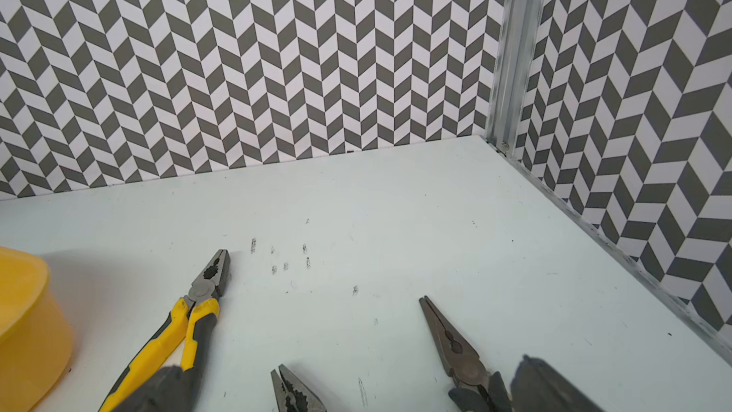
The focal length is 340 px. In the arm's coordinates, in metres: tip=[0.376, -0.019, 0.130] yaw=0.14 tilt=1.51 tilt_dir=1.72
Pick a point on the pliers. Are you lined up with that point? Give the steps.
Pliers: pixel (478, 395)
Where the gripper would land if lowered vertically: below the image
Gap right in the image ≈ 0.078 m
Gap up in the image ≈ 0.054 m
Image right, in the arm's axes = (cos(yaw), sin(yaw)) = (cos(0.14), sin(0.14)) = (0.990, 0.140)
Image up, in the arm's axes = (-sin(yaw), cos(yaw)) = (-0.140, 0.990)
Move = gap right × image right + gap up × image up = 0.078 × (0.990, 0.140) + 0.054 × (-0.140, 0.990) = (0.070, 0.064) m
New position = tip + move = (0.376, -0.019) + (0.070, 0.064) = (0.446, 0.045) m
Distance to move = √(0.070² + 0.064²) = 0.095 m
Lined up (within 0.02 m)? 0.095 ≥ 0.02, so no
